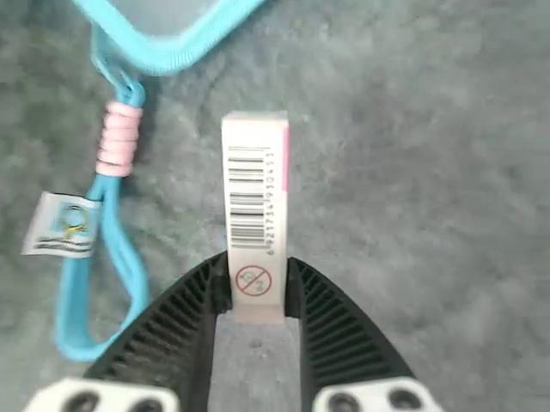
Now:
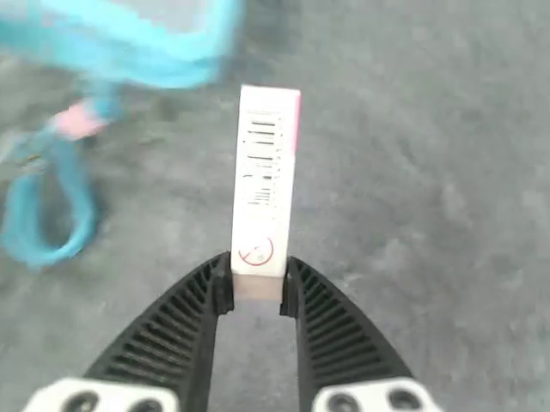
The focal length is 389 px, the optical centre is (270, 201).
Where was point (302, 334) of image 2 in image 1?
on the gripper
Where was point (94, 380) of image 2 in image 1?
on the gripper
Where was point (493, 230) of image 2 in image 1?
out of view
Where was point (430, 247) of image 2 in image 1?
[527, 302]
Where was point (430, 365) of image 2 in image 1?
out of view
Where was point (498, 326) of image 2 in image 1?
out of view
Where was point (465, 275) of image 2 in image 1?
out of view
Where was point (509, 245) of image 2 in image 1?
out of view
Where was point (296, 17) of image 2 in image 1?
out of view
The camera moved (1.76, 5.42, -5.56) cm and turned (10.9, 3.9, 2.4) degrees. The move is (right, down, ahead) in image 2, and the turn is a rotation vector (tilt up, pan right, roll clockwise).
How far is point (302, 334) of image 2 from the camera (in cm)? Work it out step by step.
In image 1: it moves with the camera, so can't triangulate
Depth by eye ≈ 9.9 cm
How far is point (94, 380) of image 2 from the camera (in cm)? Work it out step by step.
In image 1: it moves with the camera, so can't triangulate
Depth by eye ≈ 7.5 cm
